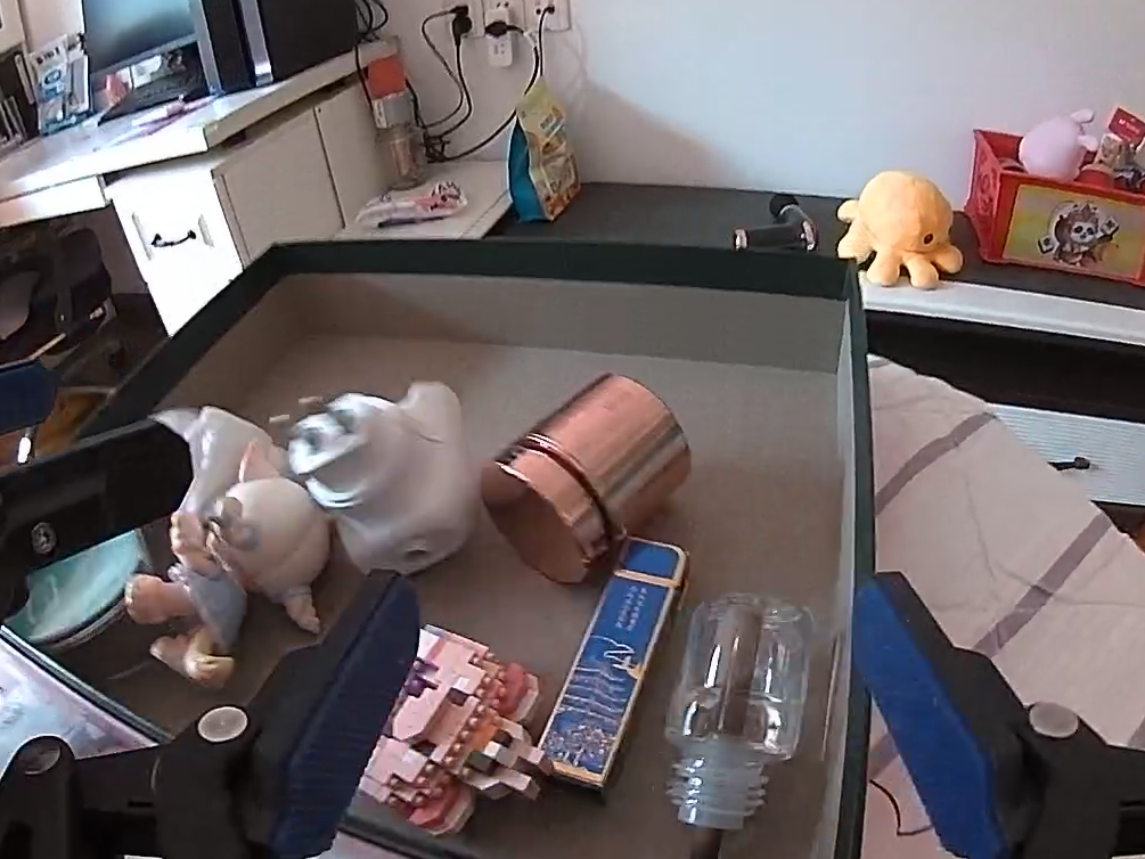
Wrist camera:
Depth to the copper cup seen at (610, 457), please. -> 20.0 centimeters.
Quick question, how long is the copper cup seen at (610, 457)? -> 6.2 centimeters.
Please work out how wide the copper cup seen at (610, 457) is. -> 4.2 centimeters.
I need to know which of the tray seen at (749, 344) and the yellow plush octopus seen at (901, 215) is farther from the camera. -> The yellow plush octopus.
